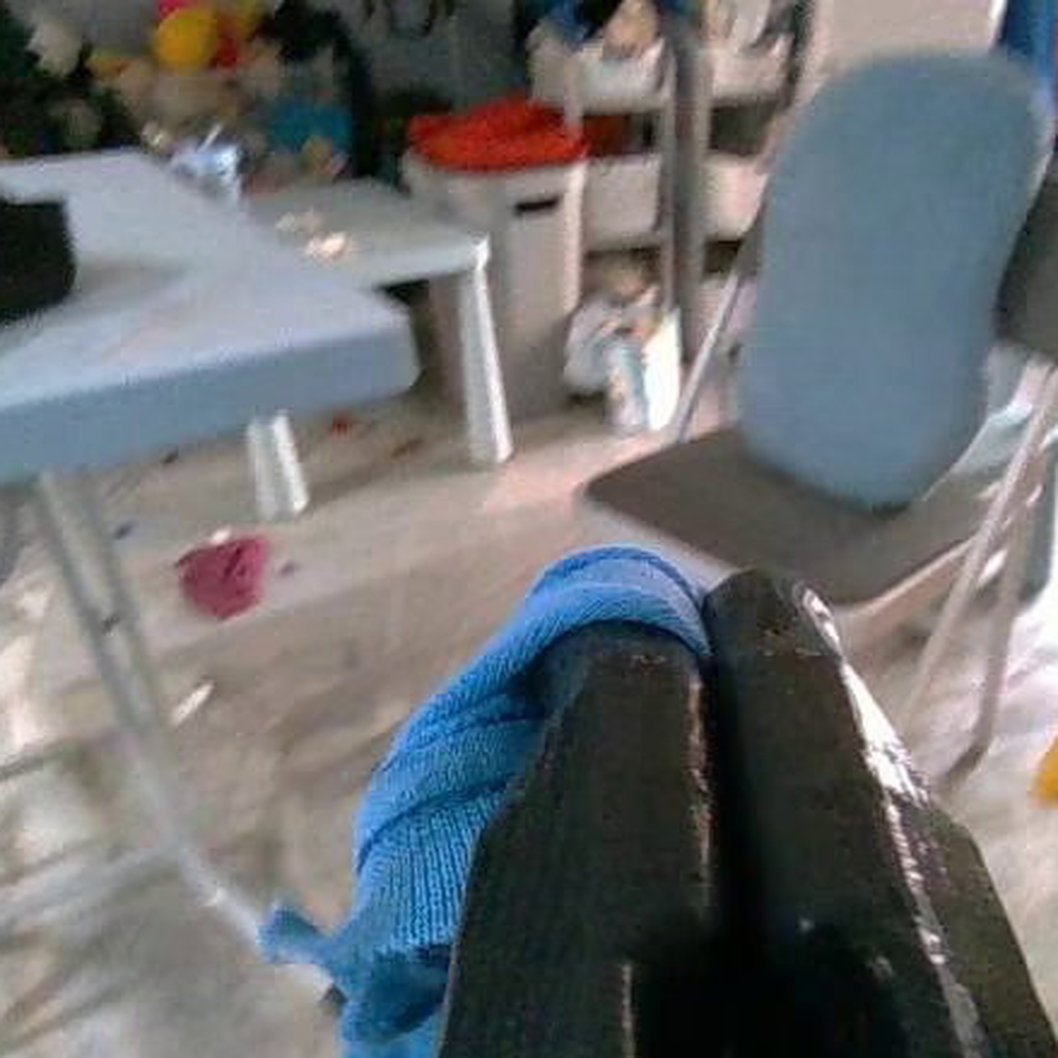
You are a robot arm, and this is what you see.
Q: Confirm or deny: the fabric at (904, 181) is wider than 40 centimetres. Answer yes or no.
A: No
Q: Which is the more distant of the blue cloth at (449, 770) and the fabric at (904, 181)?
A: The fabric
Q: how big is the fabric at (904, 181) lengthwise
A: Around 41.5 centimetres
